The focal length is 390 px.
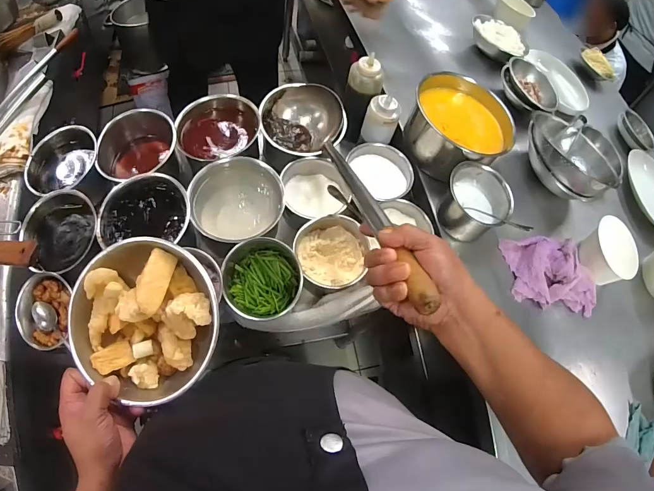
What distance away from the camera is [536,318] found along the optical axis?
2.038 feet

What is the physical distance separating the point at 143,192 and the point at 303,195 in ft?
0.908

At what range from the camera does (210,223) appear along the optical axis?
0.636 meters

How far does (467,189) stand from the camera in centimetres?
65.0

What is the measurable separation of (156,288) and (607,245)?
2.516 feet

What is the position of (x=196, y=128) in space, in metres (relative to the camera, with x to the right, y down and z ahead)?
(-0.233, -0.215, 0.657)

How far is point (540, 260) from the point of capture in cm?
62.2

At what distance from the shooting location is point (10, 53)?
2.679ft

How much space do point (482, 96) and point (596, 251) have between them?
1.258 feet

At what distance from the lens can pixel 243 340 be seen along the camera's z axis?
111.5cm

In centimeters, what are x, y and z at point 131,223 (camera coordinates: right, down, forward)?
(-31.2, -3.8, 56.9)

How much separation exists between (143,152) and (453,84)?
606mm

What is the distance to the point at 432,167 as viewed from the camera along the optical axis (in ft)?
2.233

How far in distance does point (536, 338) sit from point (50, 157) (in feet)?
3.158

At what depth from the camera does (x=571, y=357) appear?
2.018 ft

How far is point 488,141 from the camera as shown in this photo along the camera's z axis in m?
0.643

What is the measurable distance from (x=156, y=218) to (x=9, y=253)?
24.9 centimetres

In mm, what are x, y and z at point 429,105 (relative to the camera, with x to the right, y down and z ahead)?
(190, -255, 662)
